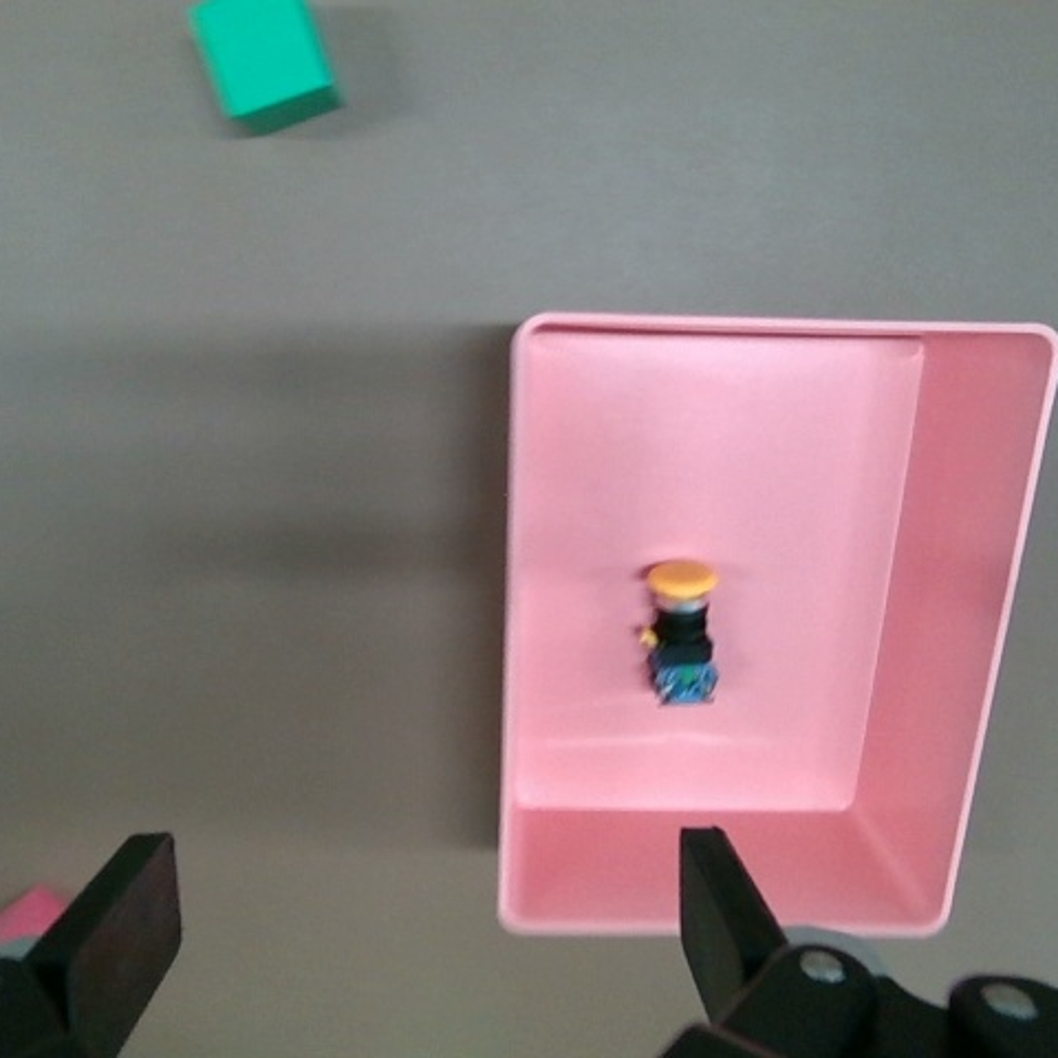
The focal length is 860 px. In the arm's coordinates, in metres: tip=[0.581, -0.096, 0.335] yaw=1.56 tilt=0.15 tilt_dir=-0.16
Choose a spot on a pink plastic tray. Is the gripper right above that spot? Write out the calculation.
Pink plastic tray: at (845, 463)
Where the gripper would land: (473, 481)
Offset right in the image: about 0.213 m
Offset up in the image: about 0.007 m
Image right, in the arm's axes = (cos(yaw), sin(yaw)) = (cos(1.56), sin(1.56)) = (0.011, 1.000)
Image up, in the arm's axes = (-sin(yaw), cos(yaw)) = (-1.000, 0.011)
Move = offset right * image right + offset up * image up = 0.213 * (0.011, 1.000) + 0.007 * (-1.000, 0.011) = (-0.005, 0.213) m
New position = tip + move = (0.581, -0.096) + (-0.005, 0.213) = (0.576, 0.117) m
Length of the move = sqrt((-0.005)^2 + 0.213^2) = 0.213 m
Lined up (within 0.02 m)? 0.213 >= 0.02, so no
